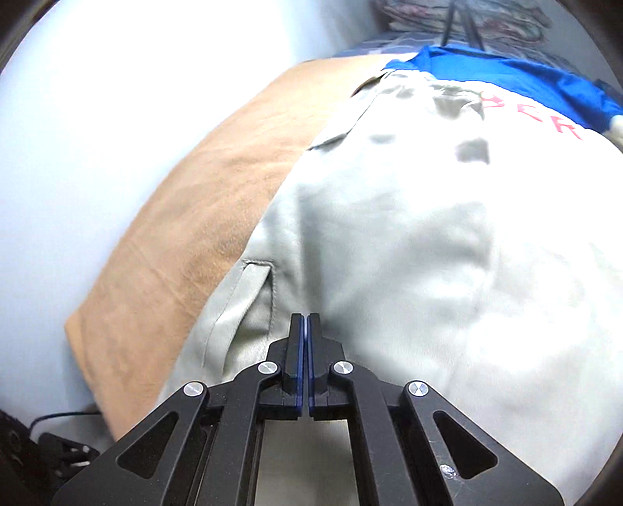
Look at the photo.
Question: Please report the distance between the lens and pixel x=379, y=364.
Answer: It's about 9.2 centimeters away.

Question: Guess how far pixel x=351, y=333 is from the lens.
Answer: Close to 10.3 centimeters.

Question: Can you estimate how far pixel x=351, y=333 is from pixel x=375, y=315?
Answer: The distance is about 1.4 centimeters.

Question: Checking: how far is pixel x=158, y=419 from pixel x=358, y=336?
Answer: ~8.5 centimeters

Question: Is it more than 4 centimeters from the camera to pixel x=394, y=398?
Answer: Yes

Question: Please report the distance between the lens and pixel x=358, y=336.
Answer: Depth: 10.1 centimeters.

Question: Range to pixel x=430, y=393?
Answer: It's 5.7 centimeters away.

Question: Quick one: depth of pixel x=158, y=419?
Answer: Maybe 4.4 centimeters.

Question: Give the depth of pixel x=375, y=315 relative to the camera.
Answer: It's roughly 10.2 centimeters from the lens.

